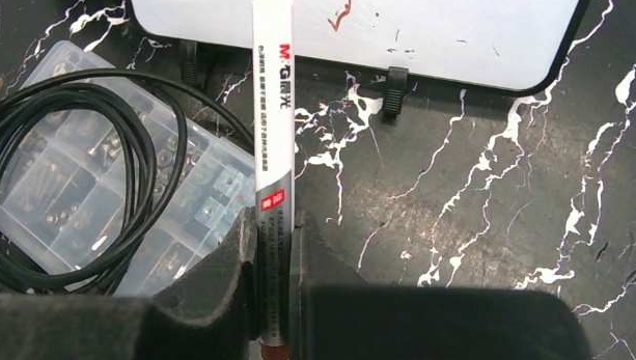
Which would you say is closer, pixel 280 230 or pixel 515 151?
pixel 280 230

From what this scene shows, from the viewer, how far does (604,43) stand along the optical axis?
12.43 inches

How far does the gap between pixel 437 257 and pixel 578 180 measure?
0.346 ft

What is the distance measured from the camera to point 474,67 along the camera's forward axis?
28.9cm

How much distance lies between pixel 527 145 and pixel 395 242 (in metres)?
0.111

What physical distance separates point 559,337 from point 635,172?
1.057ft

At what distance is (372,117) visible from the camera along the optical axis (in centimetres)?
32.5

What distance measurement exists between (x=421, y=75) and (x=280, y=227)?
0.217 m

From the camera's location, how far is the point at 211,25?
31.5 cm

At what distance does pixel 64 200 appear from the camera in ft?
0.972

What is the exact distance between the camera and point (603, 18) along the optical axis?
320 mm

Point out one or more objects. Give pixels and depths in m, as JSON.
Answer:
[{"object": "whiteboard", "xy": [476, 7], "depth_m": 0.262}, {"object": "white marker", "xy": [271, 101], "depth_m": 0.106}]

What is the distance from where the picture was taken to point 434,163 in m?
0.312

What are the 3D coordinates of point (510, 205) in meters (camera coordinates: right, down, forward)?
(0.127, 0.017, 0.299)

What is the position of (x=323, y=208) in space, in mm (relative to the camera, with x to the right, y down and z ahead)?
(3, 19, 315)

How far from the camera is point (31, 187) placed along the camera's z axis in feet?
0.989

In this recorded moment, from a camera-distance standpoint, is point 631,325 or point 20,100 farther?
point 20,100

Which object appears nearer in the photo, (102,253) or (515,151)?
(102,253)
